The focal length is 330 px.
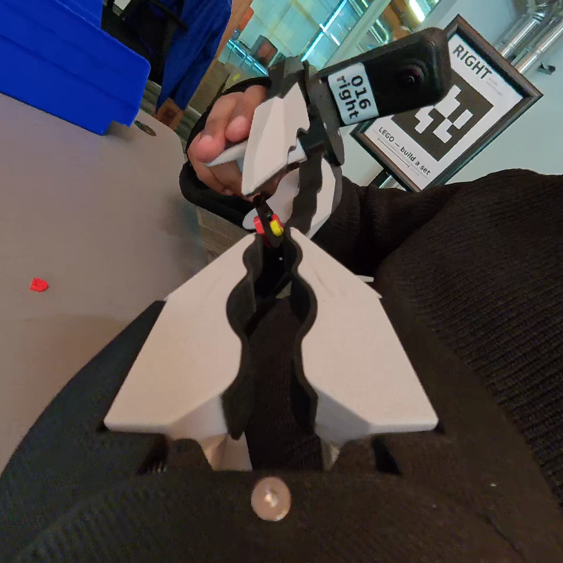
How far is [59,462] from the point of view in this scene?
0.058 metres

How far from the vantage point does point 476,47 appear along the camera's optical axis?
0.698 metres

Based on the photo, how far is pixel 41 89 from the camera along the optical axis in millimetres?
316

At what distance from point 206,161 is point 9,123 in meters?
0.216

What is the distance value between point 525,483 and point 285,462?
0.152 meters

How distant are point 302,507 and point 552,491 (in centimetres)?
20.9

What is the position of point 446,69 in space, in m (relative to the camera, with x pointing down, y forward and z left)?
(-0.141, 0.220, -0.109)

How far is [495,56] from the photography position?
693 millimetres

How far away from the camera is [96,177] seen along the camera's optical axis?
0.317 m

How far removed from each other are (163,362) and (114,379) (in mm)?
11

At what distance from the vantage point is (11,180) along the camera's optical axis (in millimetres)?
239

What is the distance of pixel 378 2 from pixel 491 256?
13.592ft

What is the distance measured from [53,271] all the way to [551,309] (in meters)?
0.327

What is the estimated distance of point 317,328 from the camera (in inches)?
3.43

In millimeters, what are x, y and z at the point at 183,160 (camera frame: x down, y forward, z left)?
(-185, 501, 152)

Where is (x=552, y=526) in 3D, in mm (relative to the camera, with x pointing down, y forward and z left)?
(37, 53, -41)

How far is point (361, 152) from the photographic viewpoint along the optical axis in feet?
9.703

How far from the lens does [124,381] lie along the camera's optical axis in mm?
72
